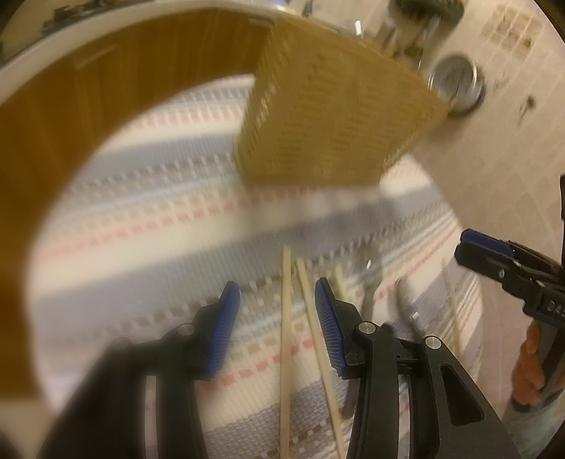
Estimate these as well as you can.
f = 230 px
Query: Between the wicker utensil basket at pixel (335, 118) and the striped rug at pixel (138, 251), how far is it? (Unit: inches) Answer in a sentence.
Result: My estimate is 7.0 inches.
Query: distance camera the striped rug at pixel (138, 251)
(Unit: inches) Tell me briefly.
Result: Roughly 5.7 inches.
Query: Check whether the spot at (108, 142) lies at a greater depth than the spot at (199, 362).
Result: yes
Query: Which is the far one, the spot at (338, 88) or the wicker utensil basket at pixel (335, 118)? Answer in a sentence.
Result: The more distant is the wicker utensil basket at pixel (335, 118).
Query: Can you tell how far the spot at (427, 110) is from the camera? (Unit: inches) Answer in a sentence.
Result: I'd say 6.3 inches.
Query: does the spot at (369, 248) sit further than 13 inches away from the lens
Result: no
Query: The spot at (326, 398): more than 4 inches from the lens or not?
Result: yes
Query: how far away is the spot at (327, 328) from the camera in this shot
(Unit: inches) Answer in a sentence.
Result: It's 3.7 inches away.
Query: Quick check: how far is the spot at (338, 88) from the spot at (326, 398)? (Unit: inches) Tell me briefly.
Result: Just about 9.0 inches.
